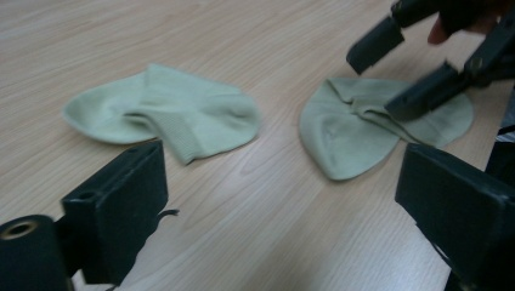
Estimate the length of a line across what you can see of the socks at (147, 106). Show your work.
True size ≈ 13.7 cm
Edges: (87, 90), (252, 136)
Apparent size = √((252 − 87)² + (136 − 90)²) = 171 px
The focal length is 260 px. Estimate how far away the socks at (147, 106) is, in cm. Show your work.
Distance = focal length × true size / apparent size = 260 × 13.7 / 171 = 20.8 cm
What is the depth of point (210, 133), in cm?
19.4
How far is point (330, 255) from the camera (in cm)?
14.4
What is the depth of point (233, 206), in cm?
16.2
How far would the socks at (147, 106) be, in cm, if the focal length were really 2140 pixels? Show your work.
Distance = focal length × true size / apparent size = 2140 × 13.7 / 171 = 171.5 cm
